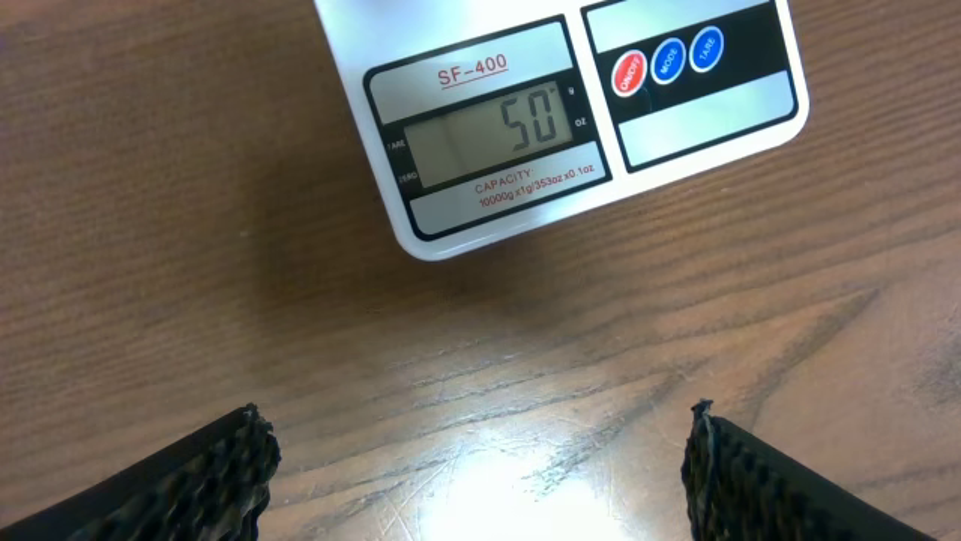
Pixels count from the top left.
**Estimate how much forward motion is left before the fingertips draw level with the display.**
The forward distance from the fingertips along the gripper's pointing direction to the display is 8.8cm.

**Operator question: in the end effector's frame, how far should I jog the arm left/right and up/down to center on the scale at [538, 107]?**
In the end effector's frame, pointing the fingers straight at the scale at [538, 107] calls for a shift of 1.8cm right and 5.1cm up.

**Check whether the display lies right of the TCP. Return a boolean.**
True

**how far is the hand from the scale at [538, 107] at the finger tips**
The gap between the jaw tips and the scale is about 10.6cm.

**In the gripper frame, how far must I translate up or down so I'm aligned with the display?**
Looking through the wrist camera, the vertical separation between the gripper's forward line and the display is 4.6cm up.

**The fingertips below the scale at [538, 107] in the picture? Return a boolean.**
True.

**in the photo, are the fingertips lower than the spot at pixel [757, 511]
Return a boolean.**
False.

